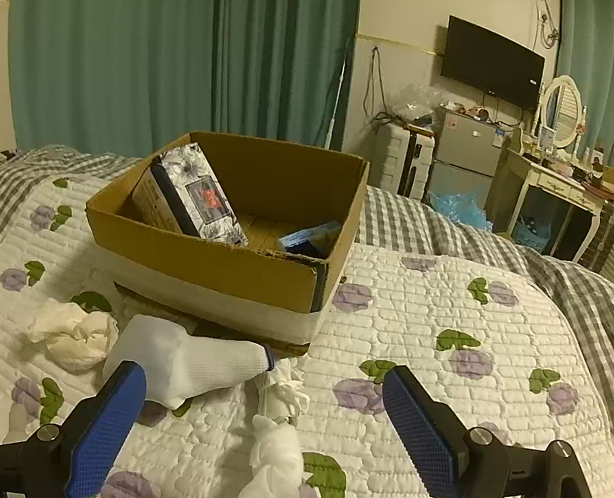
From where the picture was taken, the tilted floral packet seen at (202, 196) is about 10 in away.
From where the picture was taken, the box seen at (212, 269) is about 9 in away.
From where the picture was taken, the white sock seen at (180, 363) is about 8 in away.
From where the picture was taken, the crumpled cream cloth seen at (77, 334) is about 9 in away.
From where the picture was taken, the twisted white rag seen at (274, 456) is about 6 in away.
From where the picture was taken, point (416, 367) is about 11 in away.
